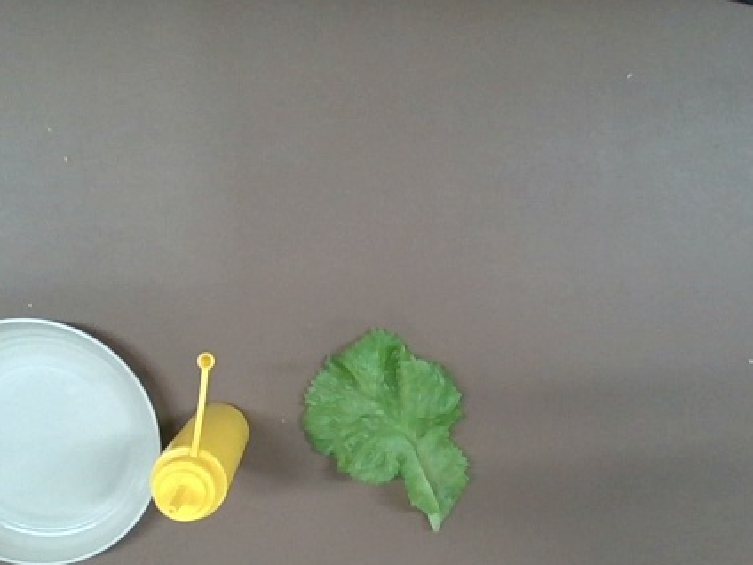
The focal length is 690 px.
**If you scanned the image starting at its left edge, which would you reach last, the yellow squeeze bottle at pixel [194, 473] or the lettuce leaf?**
The lettuce leaf.

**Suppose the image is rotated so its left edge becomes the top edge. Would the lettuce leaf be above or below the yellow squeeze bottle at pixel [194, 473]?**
Below.

